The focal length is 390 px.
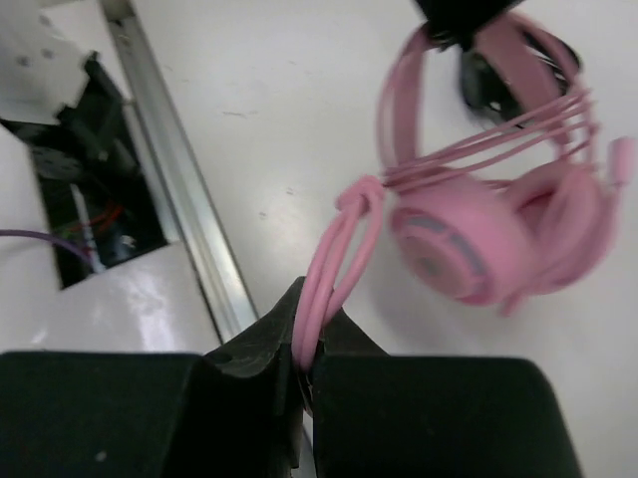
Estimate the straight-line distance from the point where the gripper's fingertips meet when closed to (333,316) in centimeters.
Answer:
4.8

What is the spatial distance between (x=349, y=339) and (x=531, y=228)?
0.750ft

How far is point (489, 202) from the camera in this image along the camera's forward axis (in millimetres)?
235

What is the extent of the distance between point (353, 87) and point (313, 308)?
1.462 feet

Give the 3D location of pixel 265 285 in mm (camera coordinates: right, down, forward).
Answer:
(-63, 50, 400)

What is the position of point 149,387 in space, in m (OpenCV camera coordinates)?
(-0.015, 0.012, 0.032)

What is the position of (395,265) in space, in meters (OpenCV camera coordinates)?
(0.071, 0.031, 0.412)

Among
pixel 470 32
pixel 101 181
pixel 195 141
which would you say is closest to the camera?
pixel 470 32

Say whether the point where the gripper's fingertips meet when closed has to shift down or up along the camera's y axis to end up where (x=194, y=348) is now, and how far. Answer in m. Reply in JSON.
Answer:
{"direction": "down", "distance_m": 0.087}

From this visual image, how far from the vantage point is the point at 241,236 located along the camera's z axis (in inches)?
16.48

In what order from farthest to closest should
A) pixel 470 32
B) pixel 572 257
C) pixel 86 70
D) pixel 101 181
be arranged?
pixel 101 181, pixel 86 70, pixel 572 257, pixel 470 32

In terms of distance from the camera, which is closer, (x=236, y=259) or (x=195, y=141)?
(x=236, y=259)

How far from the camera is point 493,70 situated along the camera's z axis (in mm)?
442

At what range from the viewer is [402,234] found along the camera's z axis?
0.275 m

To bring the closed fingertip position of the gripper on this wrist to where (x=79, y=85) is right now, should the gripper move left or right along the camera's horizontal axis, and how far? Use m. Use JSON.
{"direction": "left", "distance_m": 0.187}

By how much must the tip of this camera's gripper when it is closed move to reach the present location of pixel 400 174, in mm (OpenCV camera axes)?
(54, -60, 111)

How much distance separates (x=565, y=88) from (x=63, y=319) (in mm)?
586

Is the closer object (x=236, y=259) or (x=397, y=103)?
(x=397, y=103)

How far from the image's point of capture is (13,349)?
36.5 centimetres

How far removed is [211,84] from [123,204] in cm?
19.0

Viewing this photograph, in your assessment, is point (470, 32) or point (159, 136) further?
point (159, 136)

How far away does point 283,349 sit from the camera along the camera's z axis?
81mm

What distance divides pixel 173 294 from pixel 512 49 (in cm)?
36.2

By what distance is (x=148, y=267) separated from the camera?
1.298 ft

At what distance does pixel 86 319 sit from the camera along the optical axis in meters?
0.376

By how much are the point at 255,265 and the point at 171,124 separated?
0.212 meters

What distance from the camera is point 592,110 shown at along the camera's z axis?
49.7 centimetres
